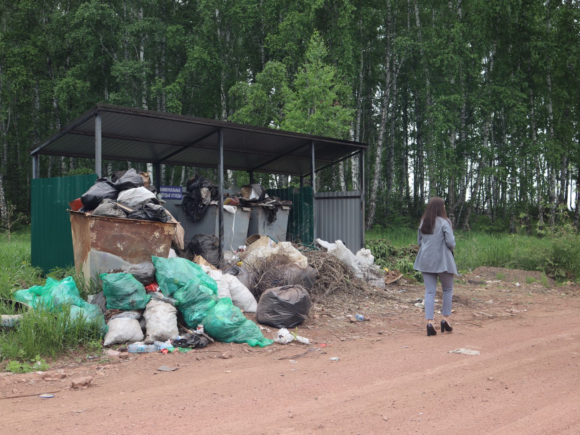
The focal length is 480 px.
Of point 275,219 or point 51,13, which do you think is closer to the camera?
point 275,219

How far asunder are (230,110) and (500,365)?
21876mm

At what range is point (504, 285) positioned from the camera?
11.3 meters

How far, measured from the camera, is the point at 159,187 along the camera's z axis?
12163 millimetres

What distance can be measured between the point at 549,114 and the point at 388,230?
368 inches

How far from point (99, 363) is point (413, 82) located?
25214 millimetres

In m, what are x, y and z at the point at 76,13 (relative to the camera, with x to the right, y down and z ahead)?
(-9.51, -9.10, 21.86)

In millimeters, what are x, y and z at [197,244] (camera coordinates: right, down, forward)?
(-1834, 541, 9631)

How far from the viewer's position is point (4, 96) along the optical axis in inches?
915

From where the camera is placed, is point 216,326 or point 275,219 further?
point 275,219

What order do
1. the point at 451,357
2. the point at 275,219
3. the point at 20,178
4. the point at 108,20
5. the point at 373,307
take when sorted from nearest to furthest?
the point at 451,357 → the point at 373,307 → the point at 275,219 → the point at 108,20 → the point at 20,178

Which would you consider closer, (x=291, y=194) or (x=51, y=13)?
(x=291, y=194)

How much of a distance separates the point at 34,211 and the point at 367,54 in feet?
66.9

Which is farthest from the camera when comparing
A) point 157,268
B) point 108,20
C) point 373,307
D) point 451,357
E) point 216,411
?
point 108,20

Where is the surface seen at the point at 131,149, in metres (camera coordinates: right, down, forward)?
(-3.85, -1.66, 11.91)

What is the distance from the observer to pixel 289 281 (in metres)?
8.21

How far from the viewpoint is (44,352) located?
5312mm

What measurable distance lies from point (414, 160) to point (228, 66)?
16941mm

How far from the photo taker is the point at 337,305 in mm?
8387

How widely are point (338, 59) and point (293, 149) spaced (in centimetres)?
1007

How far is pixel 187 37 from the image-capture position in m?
22.9

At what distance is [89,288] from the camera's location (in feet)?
22.4

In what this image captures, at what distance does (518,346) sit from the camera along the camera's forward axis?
5.79 m
